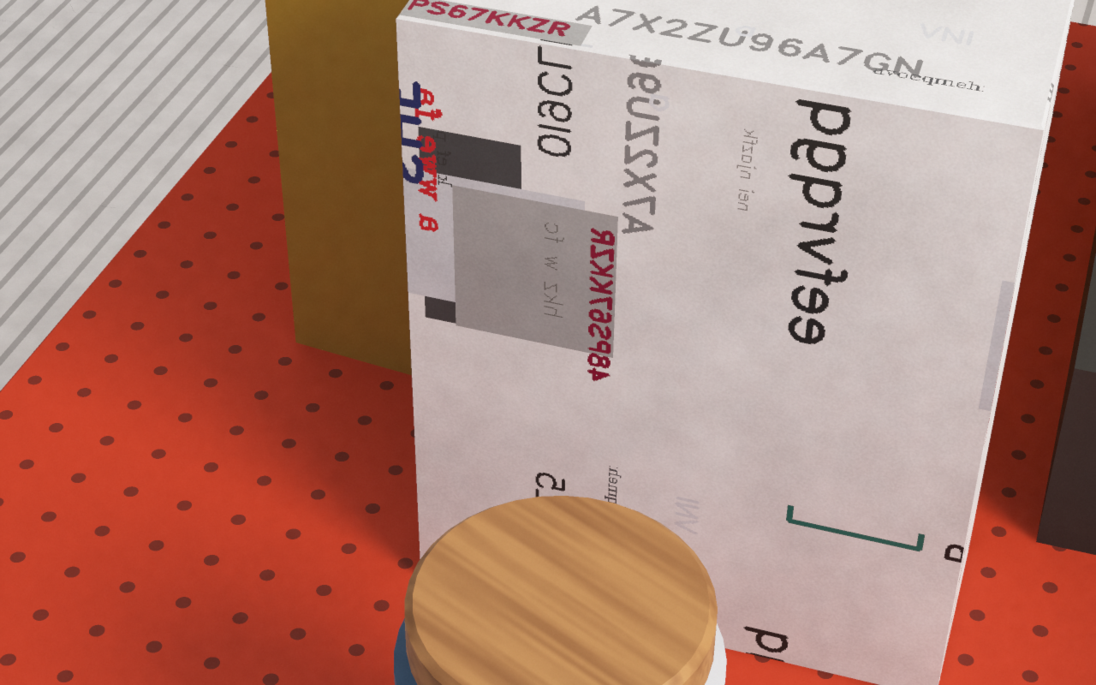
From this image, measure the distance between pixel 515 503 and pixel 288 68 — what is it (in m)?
0.226

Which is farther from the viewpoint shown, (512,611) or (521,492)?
(521,492)

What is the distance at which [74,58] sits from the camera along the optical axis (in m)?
2.597

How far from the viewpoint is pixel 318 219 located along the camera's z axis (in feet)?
2.362

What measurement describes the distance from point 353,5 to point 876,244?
207 millimetres

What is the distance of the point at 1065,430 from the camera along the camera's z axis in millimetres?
653

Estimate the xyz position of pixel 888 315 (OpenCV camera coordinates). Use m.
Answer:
(0.090, -0.007, 0.549)

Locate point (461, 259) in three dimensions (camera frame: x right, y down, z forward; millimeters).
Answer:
(-24, -23, 582)

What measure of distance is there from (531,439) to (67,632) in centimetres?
16.2

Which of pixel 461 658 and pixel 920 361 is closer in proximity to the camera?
pixel 461 658

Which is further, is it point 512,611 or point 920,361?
point 920,361

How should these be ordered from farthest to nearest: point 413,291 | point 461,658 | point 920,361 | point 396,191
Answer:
1. point 396,191
2. point 413,291
3. point 920,361
4. point 461,658

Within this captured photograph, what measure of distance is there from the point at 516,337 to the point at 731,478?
0.245 ft

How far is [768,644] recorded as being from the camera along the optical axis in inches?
25.19

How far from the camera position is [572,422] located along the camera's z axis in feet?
1.993

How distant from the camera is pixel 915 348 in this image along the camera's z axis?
0.553 m

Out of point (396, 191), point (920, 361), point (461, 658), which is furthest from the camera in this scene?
point (396, 191)

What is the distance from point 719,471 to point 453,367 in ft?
0.273

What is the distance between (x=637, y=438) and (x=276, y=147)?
0.310 meters

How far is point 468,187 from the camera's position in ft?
1.855

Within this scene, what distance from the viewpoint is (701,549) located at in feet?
2.045

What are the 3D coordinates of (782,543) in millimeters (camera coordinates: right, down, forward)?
(69, 59, 612)

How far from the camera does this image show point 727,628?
64.1 centimetres
